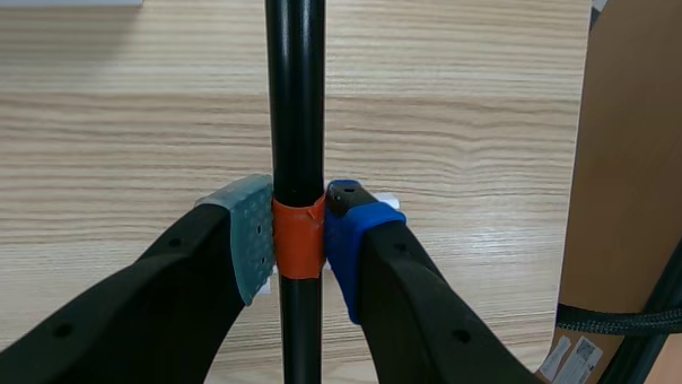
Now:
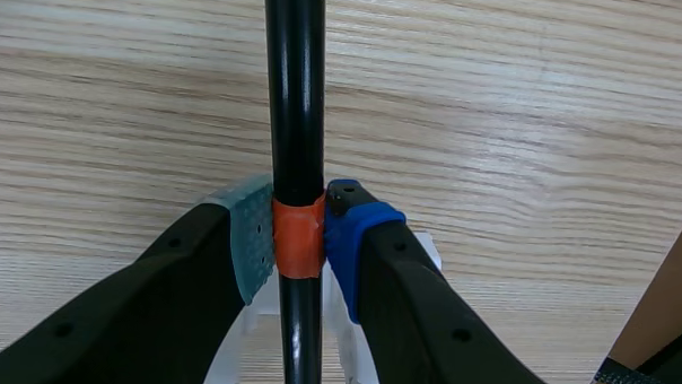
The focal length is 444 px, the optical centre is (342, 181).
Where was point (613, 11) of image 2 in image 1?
[469, 30]
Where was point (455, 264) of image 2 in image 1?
[415, 220]
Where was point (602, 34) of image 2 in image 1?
[467, 44]
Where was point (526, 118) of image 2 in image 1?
[436, 103]
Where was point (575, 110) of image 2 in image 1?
[466, 94]
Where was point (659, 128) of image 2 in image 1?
[526, 100]
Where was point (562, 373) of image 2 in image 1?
[526, 314]
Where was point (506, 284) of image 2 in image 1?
[458, 233]
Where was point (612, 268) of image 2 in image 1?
[533, 211]
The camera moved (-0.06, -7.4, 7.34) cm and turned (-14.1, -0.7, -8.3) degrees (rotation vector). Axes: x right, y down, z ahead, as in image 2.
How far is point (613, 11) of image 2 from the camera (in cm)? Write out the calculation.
Match in image 1: (469, 30)
Lens distortion: small
With the camera's turn undone = (469, 30) rotated by (14.1, 0.7, 8.3) degrees = (522, -82)
Disparity in y = -82 - 11 = -93 px
Pixels from centre = -82 - 181 = -263 px
Depth = (focal length × move down - pixels from centre × move ahead) / disparity = (444 × (-7.4) - (-263) × 7.34) / (-93) = (-3285.6 - (-1930.42)) / (-93) = -1355.18 / (-93) = 14.6 cm
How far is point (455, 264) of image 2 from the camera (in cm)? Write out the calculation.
Match in image 1: (415, 220)
Lens distortion: small
With the camera's turn undone = (415, 220) rotated by (14.1, 0.7, 8.3) degrees = (423, 121)
Disparity in y = 121 - 264 = -143 px
Pixels from centre = 121 - 181 = -60 px
Depth = (focal length × move down - pixels from centre × move ahead) / disparity = (444 × (-7.4) - (-60) × 7.34) / (-143) = (-3285.6 - (-440.4)) / (-143) = -2845.2 / (-143) = 19.9 cm
